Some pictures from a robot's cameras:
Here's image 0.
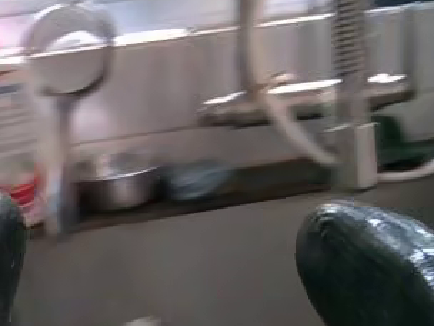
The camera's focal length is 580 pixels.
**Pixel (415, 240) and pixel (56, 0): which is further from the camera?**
It would be pixel (56, 0).

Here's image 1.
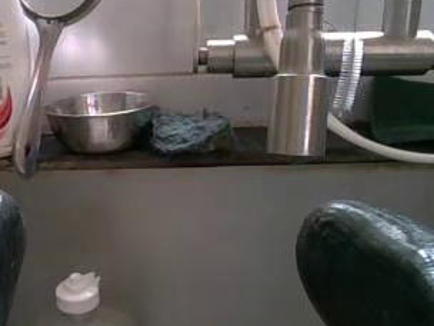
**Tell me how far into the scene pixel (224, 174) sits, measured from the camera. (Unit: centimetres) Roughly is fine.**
41 cm or so.

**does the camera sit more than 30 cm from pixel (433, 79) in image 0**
yes

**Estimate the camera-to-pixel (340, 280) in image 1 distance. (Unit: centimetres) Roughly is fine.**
Around 9 cm.

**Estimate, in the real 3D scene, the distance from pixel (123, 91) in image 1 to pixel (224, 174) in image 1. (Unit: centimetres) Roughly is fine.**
Somewhere around 11 cm.

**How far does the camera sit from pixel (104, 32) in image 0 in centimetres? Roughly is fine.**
Depth: 46 cm.

